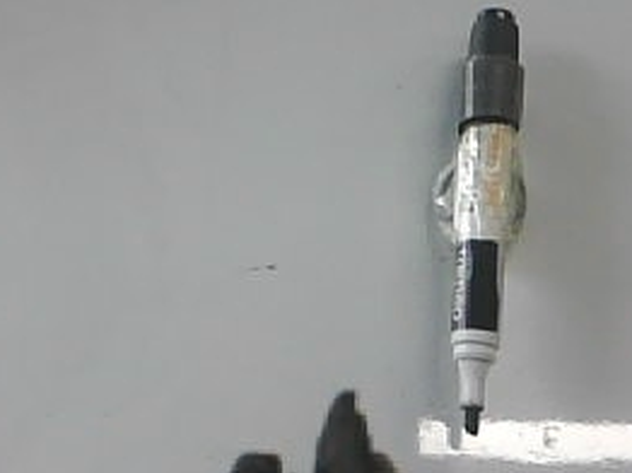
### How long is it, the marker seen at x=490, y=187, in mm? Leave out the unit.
117

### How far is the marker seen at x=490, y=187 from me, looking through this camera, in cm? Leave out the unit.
36.4

